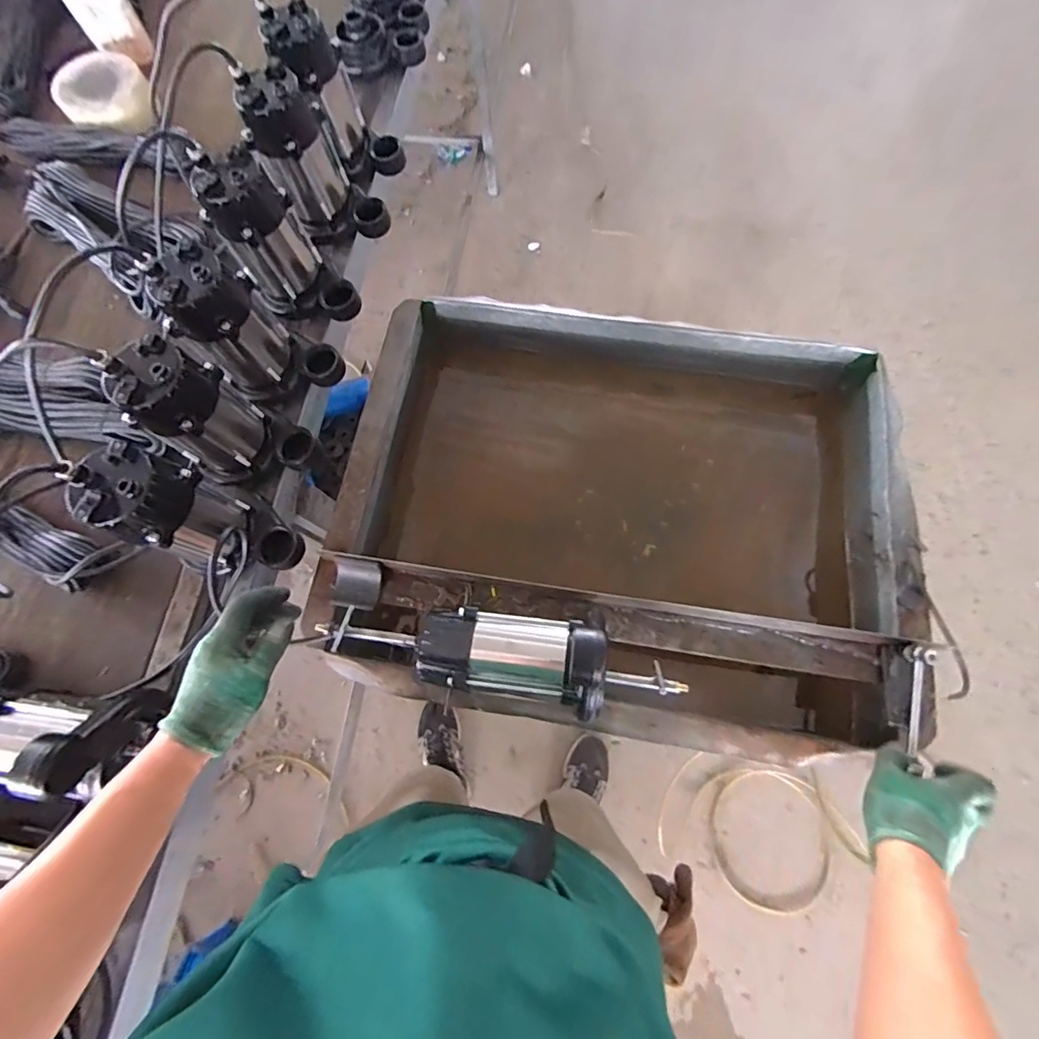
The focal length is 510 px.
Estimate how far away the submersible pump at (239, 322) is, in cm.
65.0
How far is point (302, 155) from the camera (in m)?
0.681
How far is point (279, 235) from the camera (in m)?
0.638
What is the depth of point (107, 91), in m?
0.862
